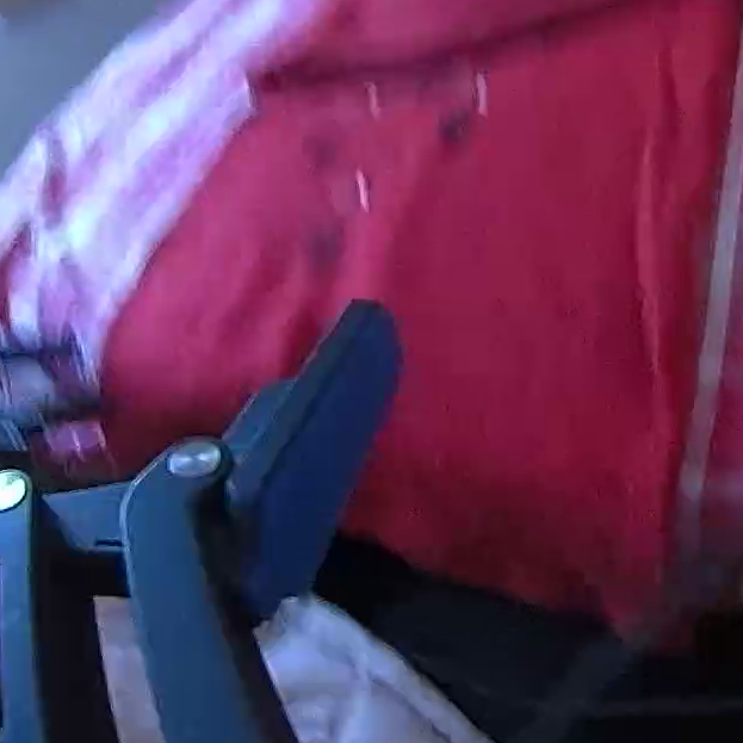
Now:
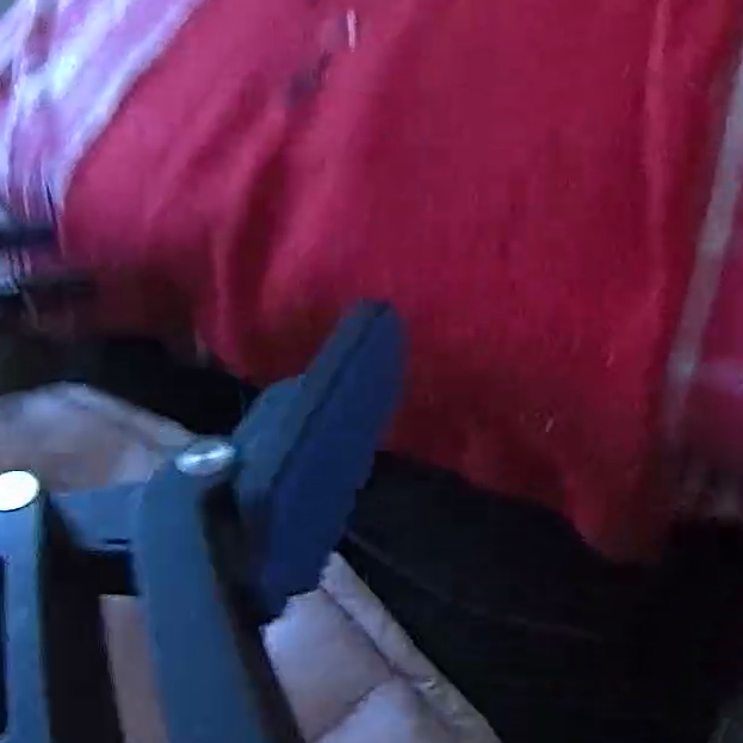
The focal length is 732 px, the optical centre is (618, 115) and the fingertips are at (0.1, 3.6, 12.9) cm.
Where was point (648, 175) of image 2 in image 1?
[646, 317]
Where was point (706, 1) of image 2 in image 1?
[685, 148]
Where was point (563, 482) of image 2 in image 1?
[596, 590]
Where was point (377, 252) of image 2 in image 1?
[410, 401]
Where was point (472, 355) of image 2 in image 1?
[503, 488]
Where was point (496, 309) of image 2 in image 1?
[521, 448]
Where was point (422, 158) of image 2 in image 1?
[439, 315]
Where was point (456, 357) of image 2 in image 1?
[488, 490]
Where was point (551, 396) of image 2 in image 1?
[577, 519]
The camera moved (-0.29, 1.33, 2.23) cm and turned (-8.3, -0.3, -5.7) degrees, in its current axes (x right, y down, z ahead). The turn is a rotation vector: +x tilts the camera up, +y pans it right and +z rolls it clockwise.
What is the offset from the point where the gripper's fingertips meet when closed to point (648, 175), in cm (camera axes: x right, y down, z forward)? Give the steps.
Match in image 1: (646, 317)
Lens distortion: too large to triangulate
Depth ≈ 18.2 cm
Right of the camera = (x − centre x) × depth / focal length = (648 − 618) × 18.2 / 732 = 0.7 cm
Down from the camera = (y − centre y) × depth / focal length = (175 − 115) × 18.2 / 732 = 1.5 cm
Offset = (right, down, depth) − fingertips = (0.7, 1.5, 18.2) − (0.1, 3.6, 12.9) = (0.6, -2.1, 5.3) cm
If I closed now, would that point be between the fingertips? no
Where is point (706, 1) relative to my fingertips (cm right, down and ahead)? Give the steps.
Match in image 1: (685, 148)
Lens distortion: small
Corrected for the turn = (685, 148) rotated by (8.3, 0.3, 5.7) degrees = (691, 49)
Parallax in y = 49 − 1 = 48 px
Pixels from centre = 49 − 115 = -66 px
Depth = (focal length × move down − pixels from centre × move ahead) / parallax = (732 × 1.33 − (-66) × 2.23) / 48 = (973.56 − (-147.18)) / 48 = 1120.74 / 48 = 23.3 cm
Right of the camera = (x − centre x) × depth / focal length = (706 − 618) × 23.3 / 732 = 2.8 cm
Down from the camera = (y − centre y) × depth / focal length = (1 − 115) × 23.3 / 732 = -3.6 cm
Offset = (right, down, depth) − fingertips = (2.8, -3.6, 23.3) − (0.1, 3.6, 12.9) = (2.7, -7.2, 10.4) cm
If I closed now, would that point be between the fingertips? no
